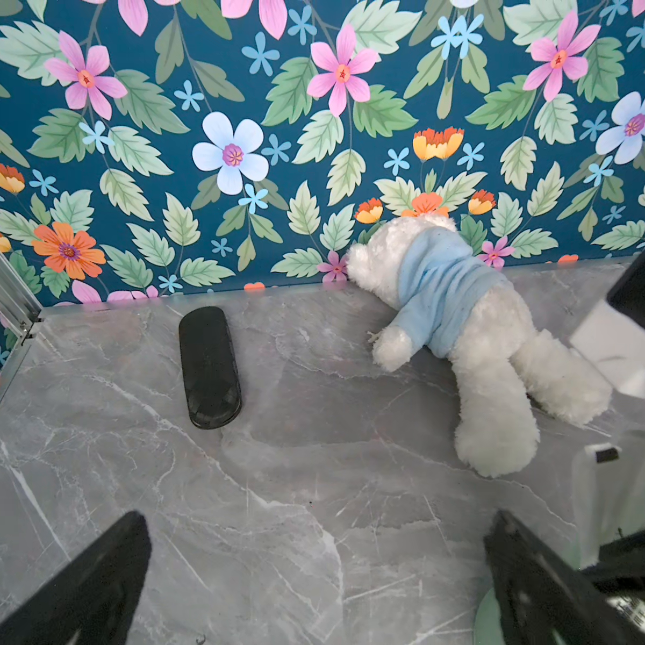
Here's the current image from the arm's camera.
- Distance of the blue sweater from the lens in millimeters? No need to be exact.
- 377 millimetres
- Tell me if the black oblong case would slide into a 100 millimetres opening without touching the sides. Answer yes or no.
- yes
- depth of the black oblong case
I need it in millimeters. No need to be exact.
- 405 millimetres
